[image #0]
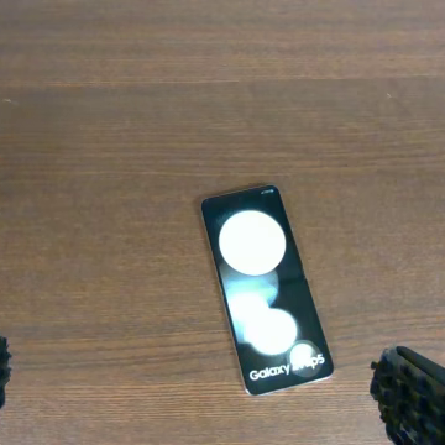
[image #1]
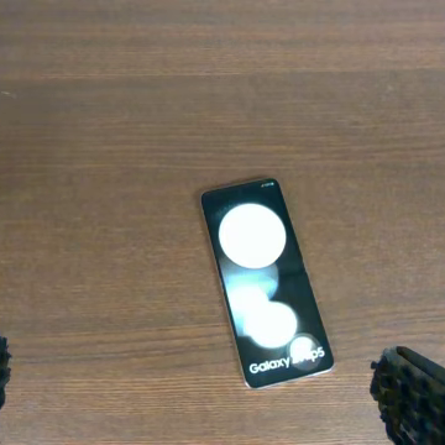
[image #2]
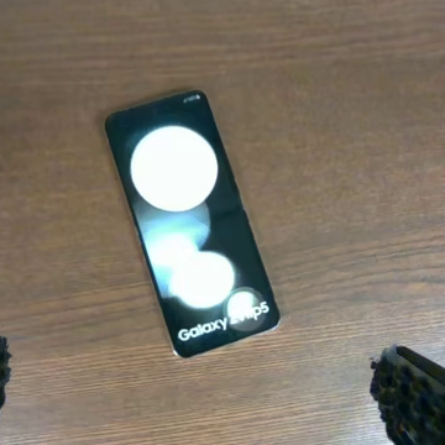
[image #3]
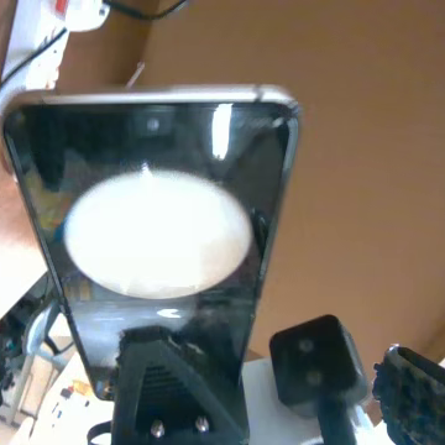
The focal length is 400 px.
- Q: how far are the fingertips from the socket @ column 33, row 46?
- 338 mm
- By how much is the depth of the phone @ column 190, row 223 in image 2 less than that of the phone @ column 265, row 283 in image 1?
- 67 mm
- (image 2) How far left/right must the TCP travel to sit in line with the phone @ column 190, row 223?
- Left: 5 mm
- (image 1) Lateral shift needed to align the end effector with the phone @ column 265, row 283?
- Right: 53 mm
